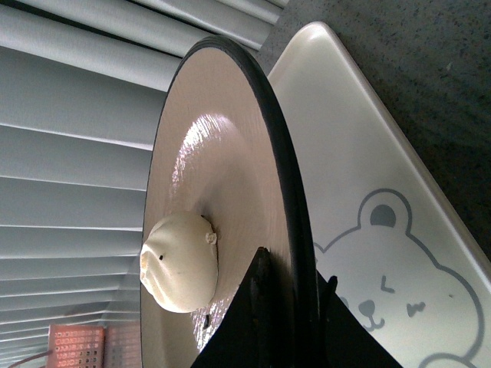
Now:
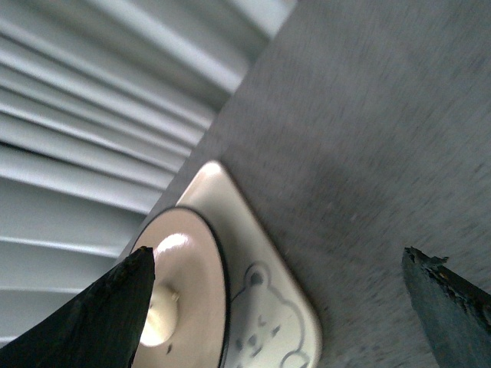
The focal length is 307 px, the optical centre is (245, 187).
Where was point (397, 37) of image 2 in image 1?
out of view
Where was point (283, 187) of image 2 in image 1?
[463, 45]
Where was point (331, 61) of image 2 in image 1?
out of view
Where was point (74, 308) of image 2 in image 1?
on the gripper
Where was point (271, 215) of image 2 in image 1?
[427, 105]
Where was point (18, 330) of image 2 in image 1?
[110, 226]
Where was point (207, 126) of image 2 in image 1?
out of view
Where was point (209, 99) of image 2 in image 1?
out of view
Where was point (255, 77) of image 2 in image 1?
out of view
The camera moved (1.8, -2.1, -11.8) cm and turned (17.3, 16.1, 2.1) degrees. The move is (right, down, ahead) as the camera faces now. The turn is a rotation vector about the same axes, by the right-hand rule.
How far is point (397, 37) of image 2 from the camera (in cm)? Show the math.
In image 1: out of view, so can't triangulate
Depth ≈ 25.0 cm
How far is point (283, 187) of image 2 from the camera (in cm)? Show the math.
In image 1: (463, 45)
Lens distortion: small
With the camera's turn undone = (463, 45) rotated by (-17.3, -16.1, -2.1) degrees = (338, 153)
Shift in x = 338 - 283 = 55 px
Pixels from centre = 338 - 245 = 93 px
Depth = (focal length × move right - pixels from centre × move ahead) / shift = (307 × 1.8 - 93 × (-11.8)) / 55 = (552.6 - (-1097.4)) / 55 = 1650 / 55 = 30.0 cm
